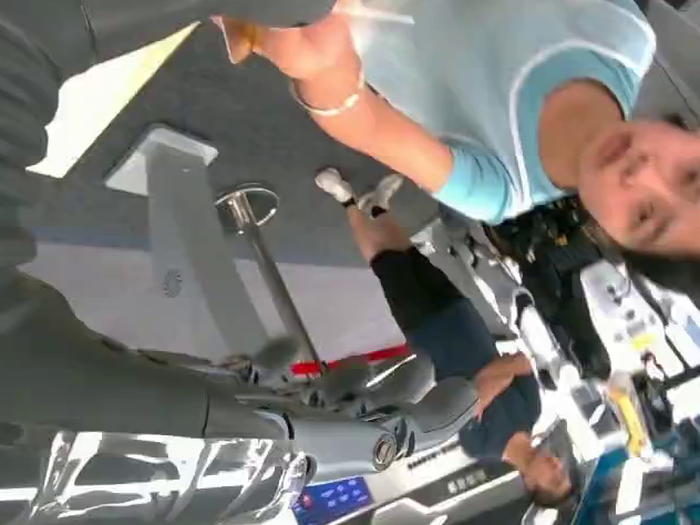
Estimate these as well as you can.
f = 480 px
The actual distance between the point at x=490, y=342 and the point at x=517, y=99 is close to 1.61 m.
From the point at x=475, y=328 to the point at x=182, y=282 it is 1.27 m.
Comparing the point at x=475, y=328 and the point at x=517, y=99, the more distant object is the point at x=475, y=328.
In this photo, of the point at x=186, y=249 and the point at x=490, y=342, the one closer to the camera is the point at x=186, y=249.
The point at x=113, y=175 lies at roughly 1.60 m from the camera.
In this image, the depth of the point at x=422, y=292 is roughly 2.17 m.
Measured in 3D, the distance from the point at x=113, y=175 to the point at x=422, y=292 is 1.32 m.
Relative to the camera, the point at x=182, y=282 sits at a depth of 1.45 m.
